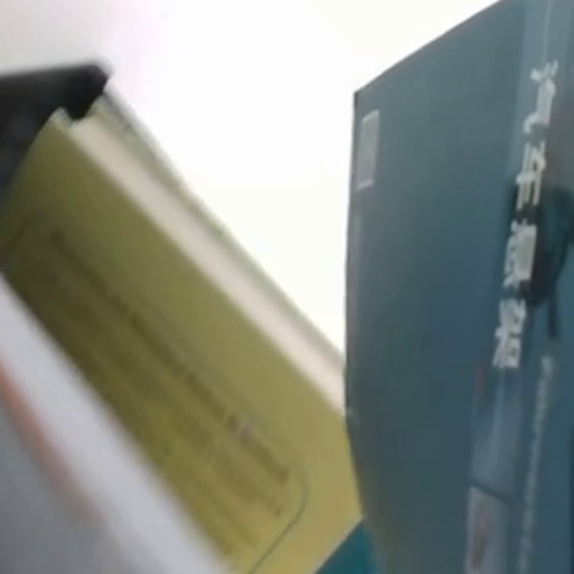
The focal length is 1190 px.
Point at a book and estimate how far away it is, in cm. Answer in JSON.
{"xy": [222, 381], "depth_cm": 41.4}
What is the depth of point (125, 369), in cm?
42.6
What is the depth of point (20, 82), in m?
0.42
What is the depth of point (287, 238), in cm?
69.6
